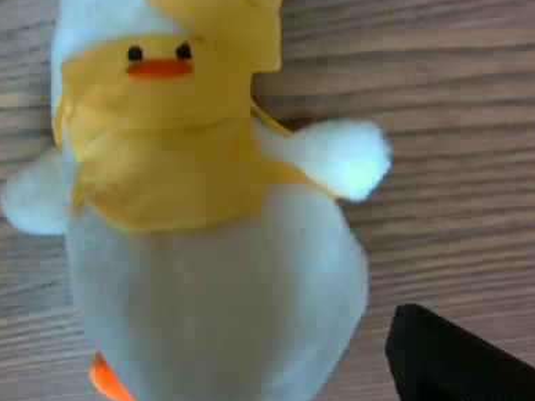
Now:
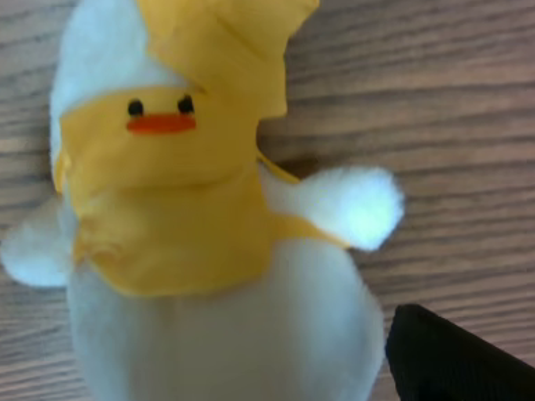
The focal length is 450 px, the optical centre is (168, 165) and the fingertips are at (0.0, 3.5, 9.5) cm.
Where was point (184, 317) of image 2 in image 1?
[180, 250]
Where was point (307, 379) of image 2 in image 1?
[295, 315]
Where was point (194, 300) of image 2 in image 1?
[189, 234]
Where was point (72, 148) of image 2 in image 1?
[73, 93]
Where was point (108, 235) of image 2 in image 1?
[107, 176]
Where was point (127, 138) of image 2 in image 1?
[127, 82]
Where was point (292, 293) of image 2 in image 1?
[282, 232]
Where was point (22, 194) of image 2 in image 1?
[21, 149]
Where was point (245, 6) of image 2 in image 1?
out of view
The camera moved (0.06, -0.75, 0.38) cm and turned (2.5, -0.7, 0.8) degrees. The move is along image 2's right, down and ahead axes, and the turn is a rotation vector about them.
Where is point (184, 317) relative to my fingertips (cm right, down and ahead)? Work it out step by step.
Same point in image 1: (180, 250)
Lens distortion: small
Without the rotation = (180, 250) rotated by (-2.5, 0.7, -0.8) degrees = (187, 270)
Disparity in y = 270 - 317 = -47 px
Pixels from centre = 270 - 165 = 105 px
Depth = (focal length * move down - pixels from centre * move ahead) / disparity = (450 * (-0.75) - 105 * 0.38) / (-47) = (-337.5 - 39.9) / (-47) = -377.4 / (-47) = 8.0 cm
Right of the camera = (x - centre x) * depth / focal length = (184 - 168) * 8.0 / 450 = 0.3 cm
Down from the camera = (y - centre y) * depth / focal length = (317 - 165) * 8.0 / 450 = 2.7 cm
From the fingertips = (right, down, depth) - fingertips = (0.3, 2.7, 8.0) - (0.0, 3.5, 9.5) = (0.3, -0.8, -1.5) cm
Between the fingers? maybe
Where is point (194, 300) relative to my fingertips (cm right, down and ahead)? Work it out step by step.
Same point in image 1: (189, 234)
Lens distortion: small
Without the rotation = (189, 234) rotated by (-2.5, 0.7, -0.8) degrees = (196, 254)
Disparity in y = 254 - 300 = -46 px
Pixels from centre = 254 - 165 = 89 px
Depth = (focal length * move down - pixels from centre * move ahead) / disparity = (450 * (-0.75) - 89 * 0.38) / (-46) = (-337.5 - 33.82) / (-46) = -371.32 / (-46) = 8.1 cm
Right of the camera = (x - centre x) * depth / focal length = (194 - 168) * 8.1 / 450 = 0.5 cm
Down from the camera = (y - centre y) * depth / focal length = (300 - 165) * 8.1 / 450 = 2.4 cm
From the fingertips = (right, down, depth) - fingertips = (0.5, 2.4, 8.1) - (0.0, 3.5, 9.5) = (0.5, -1.1, -1.4) cm
Between the fingers? maybe
